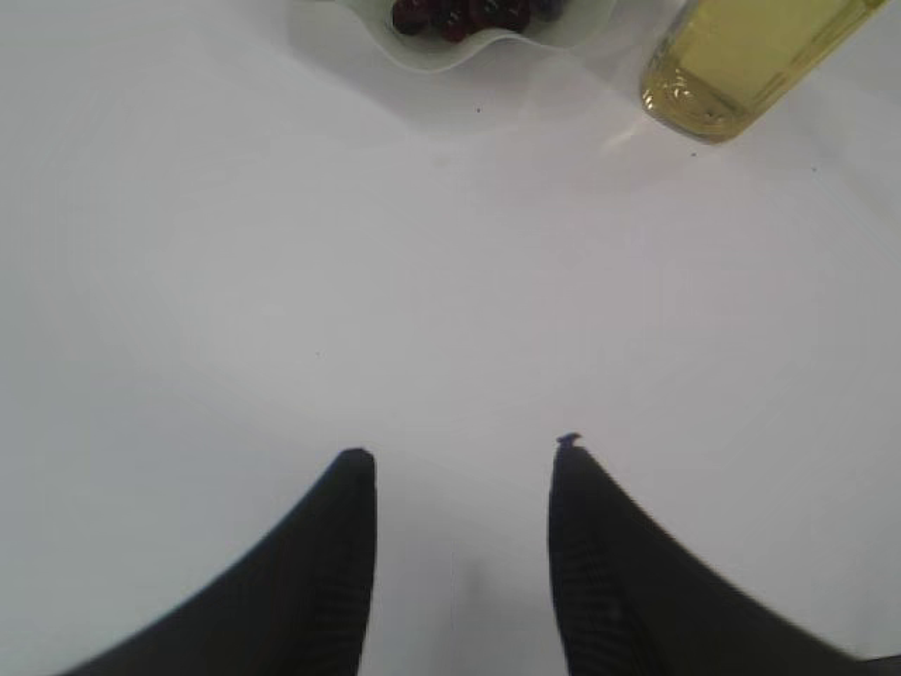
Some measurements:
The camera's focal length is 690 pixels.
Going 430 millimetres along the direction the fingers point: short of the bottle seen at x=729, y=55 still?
No
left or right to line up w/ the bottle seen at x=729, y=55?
Right
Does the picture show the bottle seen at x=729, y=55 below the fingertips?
No
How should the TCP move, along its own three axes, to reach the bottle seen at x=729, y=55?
Right: 121 millimetres, then up: 69 millimetres, then forward: 234 millimetres
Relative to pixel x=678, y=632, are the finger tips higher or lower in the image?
Higher
